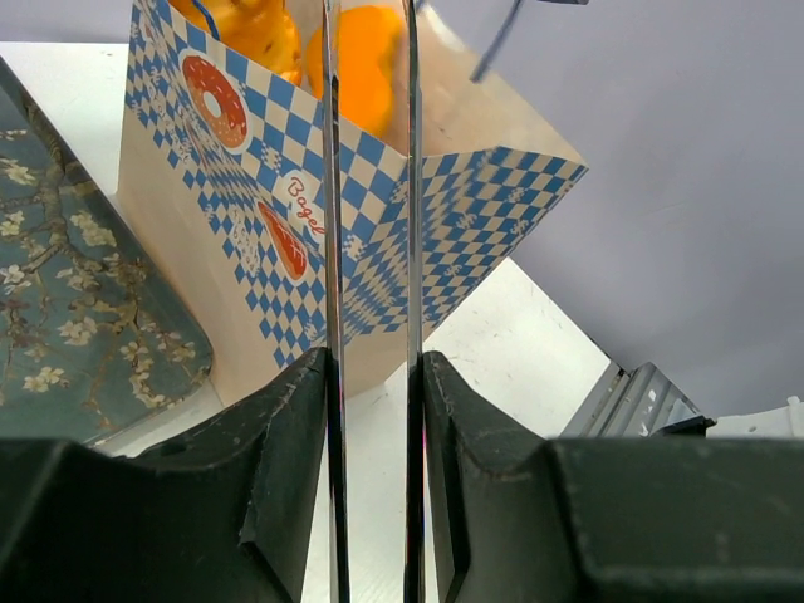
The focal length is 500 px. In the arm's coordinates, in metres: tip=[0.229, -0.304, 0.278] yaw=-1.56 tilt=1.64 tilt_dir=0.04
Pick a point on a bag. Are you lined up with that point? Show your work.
Bag: at (221, 195)
Where the gripper would land if it went straight down: (204, 574)
Offset right in the image ≈ -0.068 m, ignoring height (the point only appears right of the landing spot because of the viewpoint)
Offset up in the image ≈ 0.203 m
Image right, in the arm's axes = (cos(yaw), sin(yaw)) = (cos(-1.56), sin(-1.56)) = (0.011, -1.000)
Image up, in the arm's axes = (-sin(yaw), cos(yaw)) = (1.000, 0.011)
Move = offset right · image right + offset up · image up = -0.068 · (0.011, -1.000) + 0.203 · (1.000, 0.011) = (0.202, 0.070) m
Goal = tip + move = (0.229, -0.304) + (0.202, 0.070) = (0.431, -0.234) m
Distance to move = √(0.202² + 0.070²) = 0.214 m
Lined up (within 0.02 m)? 0.214 ≥ 0.02, so no
